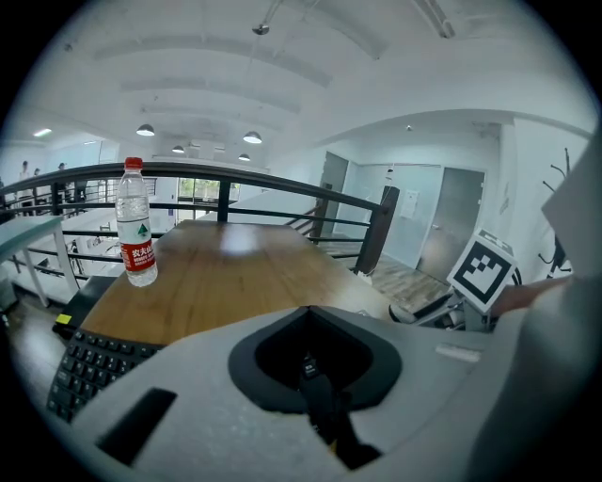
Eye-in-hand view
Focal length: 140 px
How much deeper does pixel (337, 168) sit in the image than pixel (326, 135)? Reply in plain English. Measured from the camera, pixel (337, 168) sits behind pixel (326, 135) by 145 centimetres.
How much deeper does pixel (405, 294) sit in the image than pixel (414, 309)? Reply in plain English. Measured from the camera, pixel (405, 294) sits behind pixel (414, 309) by 32 centimetres.
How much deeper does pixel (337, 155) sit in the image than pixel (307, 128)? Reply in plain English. Measured from the camera, pixel (337, 155) sits behind pixel (307, 128) by 65 centimetres.
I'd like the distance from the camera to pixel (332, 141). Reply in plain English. The camera's distance to pixel (332, 141) comes out to 259 centimetres.
